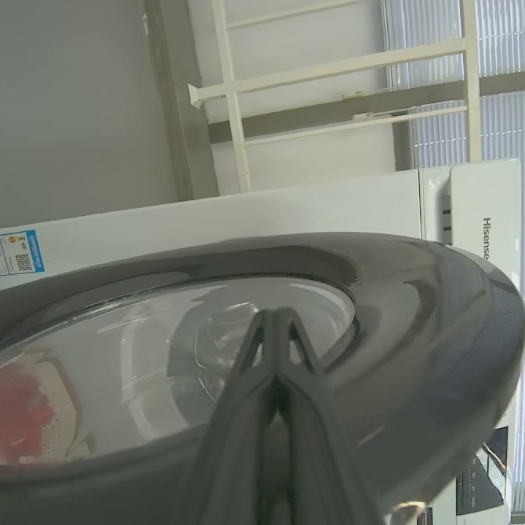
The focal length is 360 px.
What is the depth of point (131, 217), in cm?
49.1
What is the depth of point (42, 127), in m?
0.709
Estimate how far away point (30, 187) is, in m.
0.671
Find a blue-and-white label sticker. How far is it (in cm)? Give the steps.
Pixel: (12, 249)
Edge pixels: (10, 233), (16, 273)
Size in the image = sqrt((16 - 10)^2 + (273 - 233)^2) = 40 px
Physical size ≈ 6.3 cm
Distance = focal length * physical size / size in the image = 360 * 6.3 / 40 = 56.7 cm
